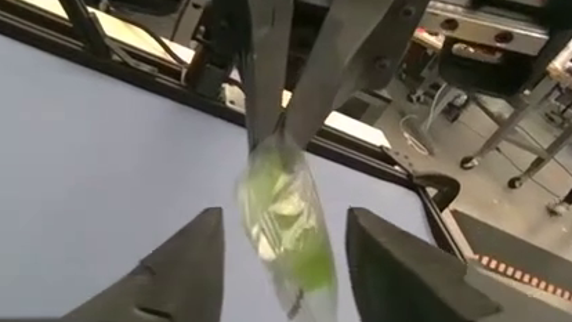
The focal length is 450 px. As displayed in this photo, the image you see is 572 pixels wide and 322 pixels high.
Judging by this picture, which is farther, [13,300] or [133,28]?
[133,28]

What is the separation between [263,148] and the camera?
0.121 m

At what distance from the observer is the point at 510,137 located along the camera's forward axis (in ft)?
12.427

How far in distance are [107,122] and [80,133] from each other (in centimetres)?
4.0

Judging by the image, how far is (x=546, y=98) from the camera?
12.405ft

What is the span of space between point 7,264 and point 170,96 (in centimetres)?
31.5

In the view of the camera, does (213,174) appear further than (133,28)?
No

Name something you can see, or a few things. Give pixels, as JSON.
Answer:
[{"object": "candy", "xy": [285, 231]}]

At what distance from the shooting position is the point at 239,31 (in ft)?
0.476

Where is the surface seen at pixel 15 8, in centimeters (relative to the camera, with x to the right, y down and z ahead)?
(-33.2, -18.7, 51.4)

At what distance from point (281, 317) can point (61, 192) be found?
214 mm

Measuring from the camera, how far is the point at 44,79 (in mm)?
462

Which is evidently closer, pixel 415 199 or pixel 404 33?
pixel 404 33

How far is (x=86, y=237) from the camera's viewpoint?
0.341m

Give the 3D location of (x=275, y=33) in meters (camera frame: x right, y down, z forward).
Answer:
(-0.004, -0.039, 0.135)

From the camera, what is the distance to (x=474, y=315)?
0.209ft

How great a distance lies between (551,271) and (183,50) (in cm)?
302.0

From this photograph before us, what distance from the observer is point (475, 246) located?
8.813 feet
